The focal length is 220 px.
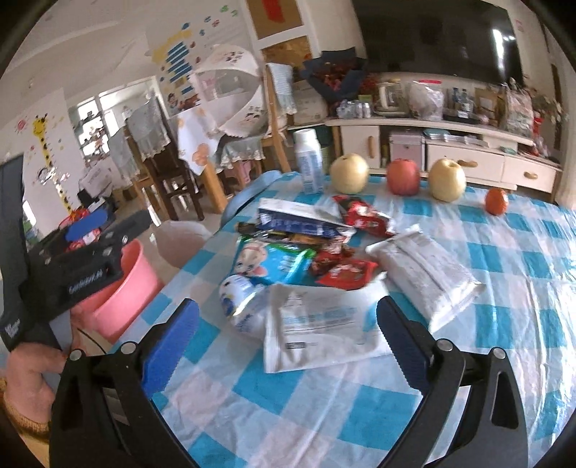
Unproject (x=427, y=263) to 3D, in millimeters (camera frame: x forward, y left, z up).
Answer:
(225, -163, -29)

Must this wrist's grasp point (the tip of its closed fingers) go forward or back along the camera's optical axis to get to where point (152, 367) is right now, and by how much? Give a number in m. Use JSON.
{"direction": "back", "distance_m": 0.069}

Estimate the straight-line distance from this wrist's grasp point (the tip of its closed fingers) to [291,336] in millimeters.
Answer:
89

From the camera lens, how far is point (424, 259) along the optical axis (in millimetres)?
230

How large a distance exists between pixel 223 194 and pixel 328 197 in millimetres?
1227

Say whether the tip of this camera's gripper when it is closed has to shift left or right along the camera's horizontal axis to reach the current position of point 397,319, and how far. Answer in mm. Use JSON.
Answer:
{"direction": "right", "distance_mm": 46}

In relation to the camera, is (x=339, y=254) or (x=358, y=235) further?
(x=358, y=235)

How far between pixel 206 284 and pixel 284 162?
51.65 inches

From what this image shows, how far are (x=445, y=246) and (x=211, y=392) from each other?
35.2 centimetres

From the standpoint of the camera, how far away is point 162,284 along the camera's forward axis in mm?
393

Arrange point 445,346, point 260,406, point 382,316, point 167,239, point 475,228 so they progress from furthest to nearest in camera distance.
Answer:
point 167,239, point 475,228, point 260,406, point 382,316, point 445,346

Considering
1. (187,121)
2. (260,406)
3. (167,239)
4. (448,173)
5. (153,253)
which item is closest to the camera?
(260,406)

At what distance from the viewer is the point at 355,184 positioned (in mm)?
411

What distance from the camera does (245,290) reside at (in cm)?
25.2

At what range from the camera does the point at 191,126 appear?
3.809 feet

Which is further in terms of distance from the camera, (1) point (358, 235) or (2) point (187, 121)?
(2) point (187, 121)

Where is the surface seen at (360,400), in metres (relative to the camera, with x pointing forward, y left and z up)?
(0.150, -0.062, -0.143)

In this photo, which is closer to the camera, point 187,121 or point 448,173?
point 448,173

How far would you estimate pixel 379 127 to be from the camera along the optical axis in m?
1.188

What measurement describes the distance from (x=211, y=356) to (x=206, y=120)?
4.349 feet

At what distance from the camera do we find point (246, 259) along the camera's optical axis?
0.289 meters

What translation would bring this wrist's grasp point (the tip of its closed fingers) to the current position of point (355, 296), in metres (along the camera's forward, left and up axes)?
(0.070, -0.061, -0.019)

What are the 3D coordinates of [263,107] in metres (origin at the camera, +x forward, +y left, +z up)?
(1.226, 0.168, 0.827)

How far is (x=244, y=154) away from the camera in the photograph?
1469 mm

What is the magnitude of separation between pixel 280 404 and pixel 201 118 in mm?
1429

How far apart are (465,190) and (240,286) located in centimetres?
47.5

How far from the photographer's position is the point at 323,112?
136.8cm
